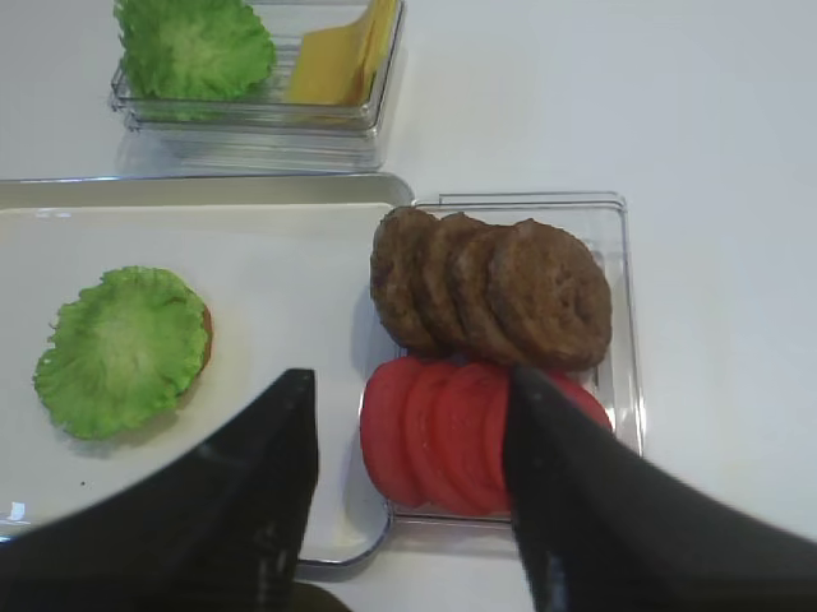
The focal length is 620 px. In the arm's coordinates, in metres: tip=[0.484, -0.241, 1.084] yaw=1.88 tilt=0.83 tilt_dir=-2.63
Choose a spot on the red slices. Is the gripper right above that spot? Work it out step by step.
Red slices: pixel (447, 435)
Going straight down, the gripper lands at: (505, 537)
Offset right in the picture ≈ -0.024 m
Offset up in the picture ≈ 0.047 m
Picture right, in the arm's axes = (cos(yaw), sin(yaw)) = (cos(1.88), sin(1.88)) = (-0.304, 0.953)
Picture up, in the arm's axes = (-sin(yaw), cos(yaw)) = (-0.953, -0.304)
Move = offset right × picture right + offset up × picture up = -0.024 × (-0.304, 0.953) + 0.047 × (-0.953, -0.304) = (-0.037, -0.037) m
Target = tip + move = (0.484, -0.241) + (-0.037, -0.037) = (0.447, -0.278) m
Distance to move = √((-0.037)² + (-0.037)²) = 0.052 m
Lined up (within 0.02 m)? 0.052 ≥ 0.02, so no
